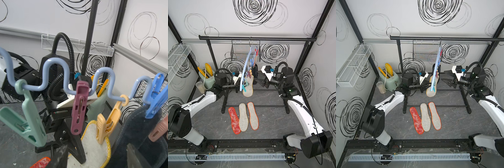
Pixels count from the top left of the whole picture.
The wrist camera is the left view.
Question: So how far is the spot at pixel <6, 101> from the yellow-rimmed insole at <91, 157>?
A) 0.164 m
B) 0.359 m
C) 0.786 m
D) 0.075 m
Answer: C

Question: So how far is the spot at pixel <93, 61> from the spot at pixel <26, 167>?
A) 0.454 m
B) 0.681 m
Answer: B

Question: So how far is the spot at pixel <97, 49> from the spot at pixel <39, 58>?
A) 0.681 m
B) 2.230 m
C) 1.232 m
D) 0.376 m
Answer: D

